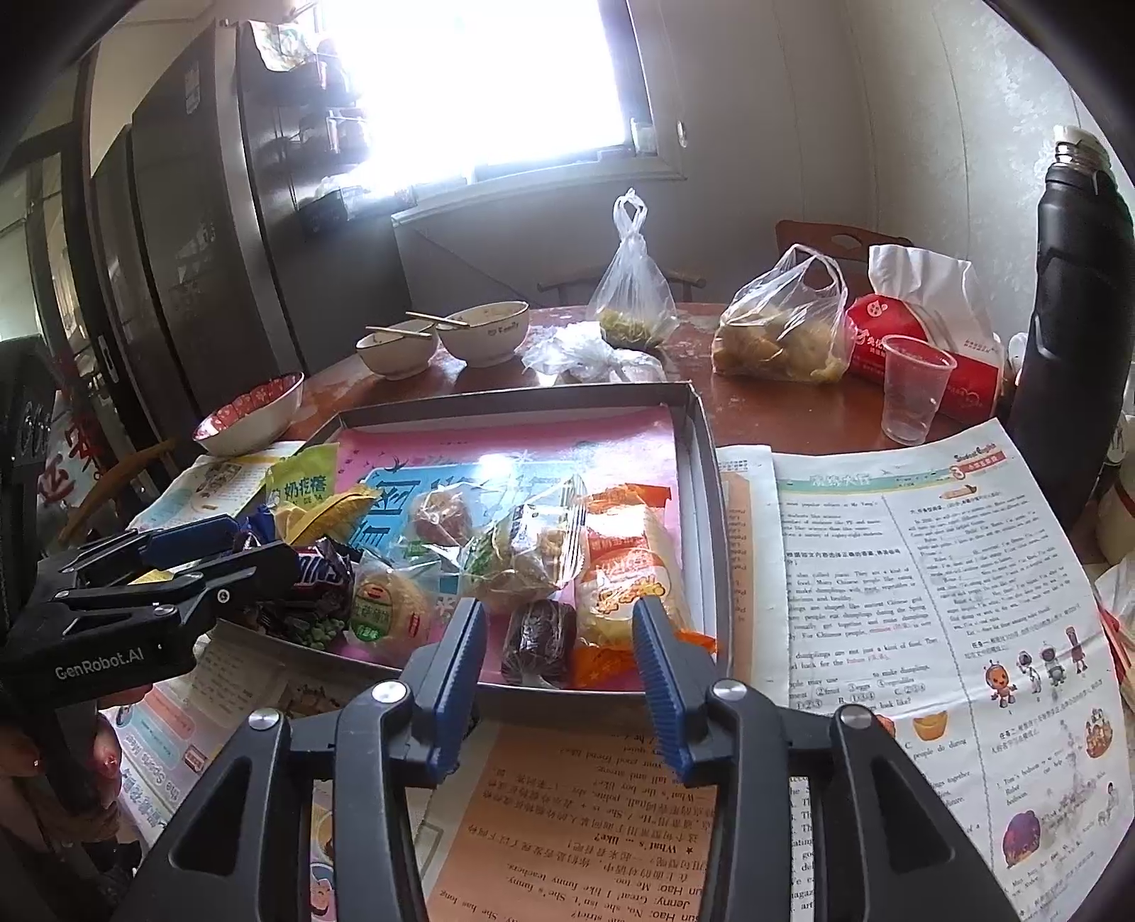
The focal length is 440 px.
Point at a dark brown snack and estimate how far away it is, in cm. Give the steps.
Position in the image: (541, 628)
Edge pixels: (505, 637), (572, 649)
Span in the image = √((572 - 505)² + (649 - 637)²) = 68 px
Real span ≈ 2.5 cm
Depth = focal length · real span / span in the image = 440 · 2.5 / 68 = 16.2 cm
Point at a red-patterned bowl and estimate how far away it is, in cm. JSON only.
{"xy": [257, 418], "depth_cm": 39.1}
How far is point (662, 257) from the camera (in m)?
1.127
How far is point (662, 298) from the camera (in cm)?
43.3
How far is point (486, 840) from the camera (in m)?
0.120
